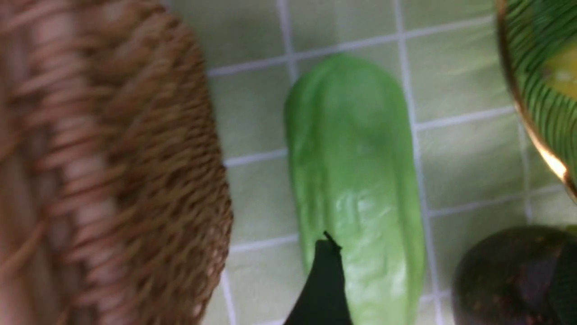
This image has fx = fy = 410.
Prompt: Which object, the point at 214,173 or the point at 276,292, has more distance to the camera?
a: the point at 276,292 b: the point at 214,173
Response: a

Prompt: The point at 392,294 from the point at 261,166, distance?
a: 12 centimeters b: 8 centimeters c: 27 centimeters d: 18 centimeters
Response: b

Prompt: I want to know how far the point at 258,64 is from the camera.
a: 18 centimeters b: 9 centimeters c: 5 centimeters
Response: a

